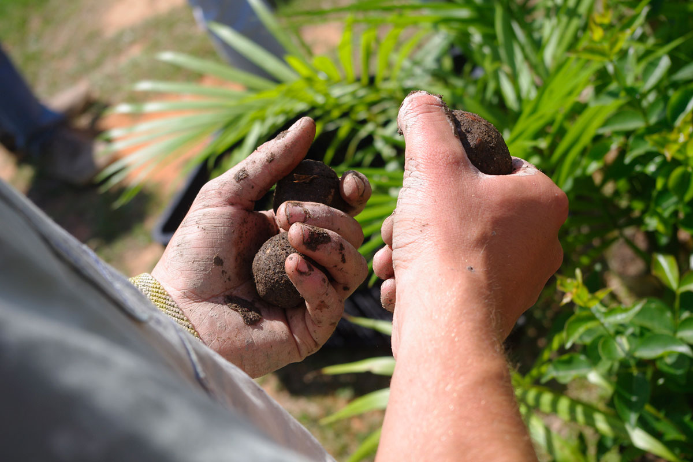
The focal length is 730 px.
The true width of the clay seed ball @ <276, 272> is 1.9 inches.
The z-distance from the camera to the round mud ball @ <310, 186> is 20.5 inches.
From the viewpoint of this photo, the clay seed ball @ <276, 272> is 19.5 inches away.
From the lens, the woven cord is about 19.1 inches away.
